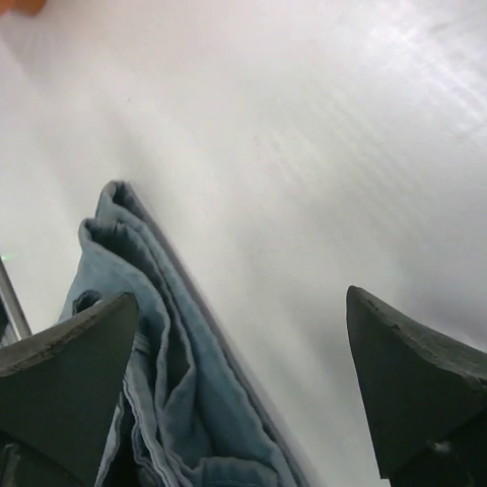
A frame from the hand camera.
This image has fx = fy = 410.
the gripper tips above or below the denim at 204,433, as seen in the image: above
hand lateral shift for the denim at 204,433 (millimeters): left 25
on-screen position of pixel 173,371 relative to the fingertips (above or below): below
